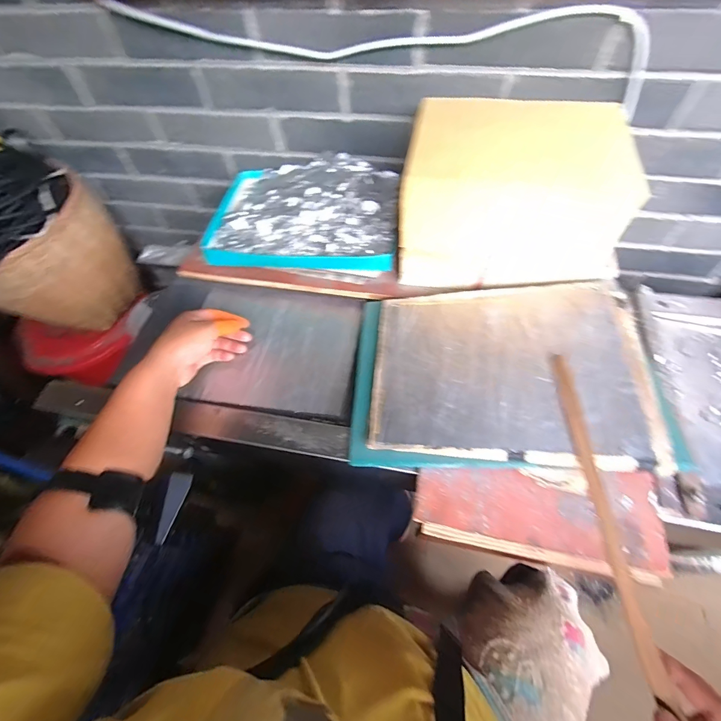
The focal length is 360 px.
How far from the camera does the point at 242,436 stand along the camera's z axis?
1.472 feet

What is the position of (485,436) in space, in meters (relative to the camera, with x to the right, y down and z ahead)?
(0.127, 0.077, 0.365)

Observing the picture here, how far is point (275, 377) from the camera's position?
508mm

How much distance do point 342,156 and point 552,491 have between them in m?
0.606

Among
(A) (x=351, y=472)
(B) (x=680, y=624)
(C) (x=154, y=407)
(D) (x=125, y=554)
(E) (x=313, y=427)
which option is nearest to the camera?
(D) (x=125, y=554)

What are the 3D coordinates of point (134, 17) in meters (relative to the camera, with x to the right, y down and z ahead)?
(-0.334, -0.507, 0.534)

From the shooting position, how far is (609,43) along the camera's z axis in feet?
1.463

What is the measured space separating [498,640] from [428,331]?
1.190 ft

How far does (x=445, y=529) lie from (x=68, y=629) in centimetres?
30.2

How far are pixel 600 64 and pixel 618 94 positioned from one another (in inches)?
1.81

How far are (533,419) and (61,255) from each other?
0.889 metres

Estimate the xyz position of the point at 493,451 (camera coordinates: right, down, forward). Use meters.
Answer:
(0.132, 0.090, 0.357)

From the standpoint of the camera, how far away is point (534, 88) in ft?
1.646

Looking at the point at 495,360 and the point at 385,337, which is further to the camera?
the point at 385,337

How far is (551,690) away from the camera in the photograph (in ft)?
1.225

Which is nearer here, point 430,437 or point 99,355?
point 430,437

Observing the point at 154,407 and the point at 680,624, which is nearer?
the point at 154,407

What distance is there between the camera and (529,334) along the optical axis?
416 millimetres

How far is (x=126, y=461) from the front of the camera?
36.5 centimetres

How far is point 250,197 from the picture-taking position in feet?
2.162

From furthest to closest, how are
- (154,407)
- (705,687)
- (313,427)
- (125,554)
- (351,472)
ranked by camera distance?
(351,472)
(313,427)
(154,407)
(125,554)
(705,687)

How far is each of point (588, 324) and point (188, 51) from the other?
69.8 cm

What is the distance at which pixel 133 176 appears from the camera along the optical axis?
0.780 m
